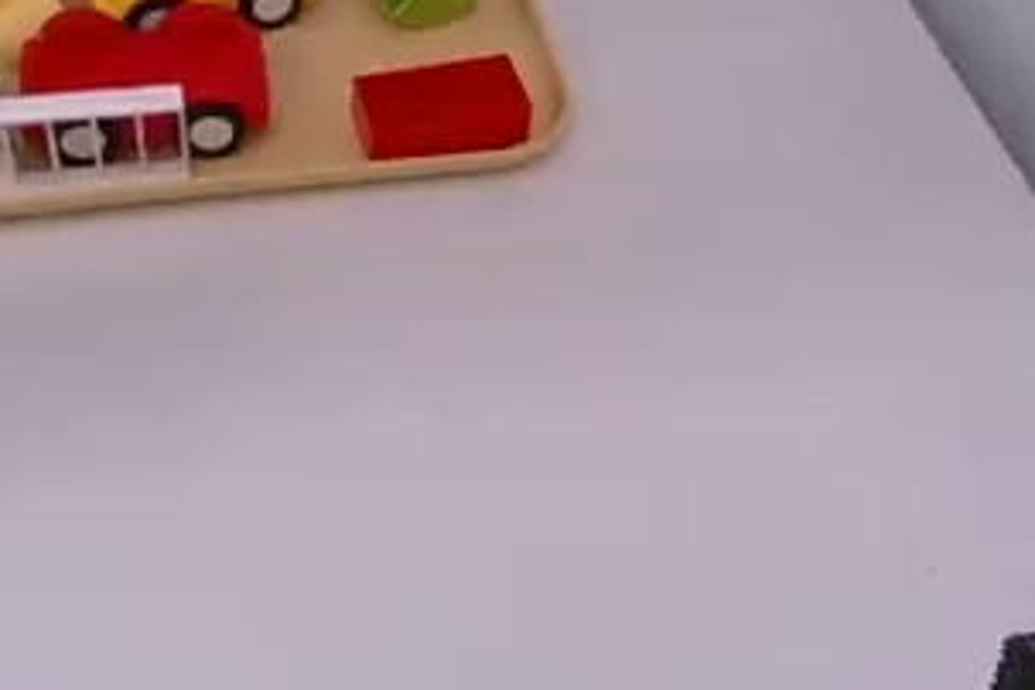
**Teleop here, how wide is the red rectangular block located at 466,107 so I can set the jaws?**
3.6 cm

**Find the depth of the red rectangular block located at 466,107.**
51.7 cm

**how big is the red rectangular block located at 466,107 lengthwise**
6.7 cm

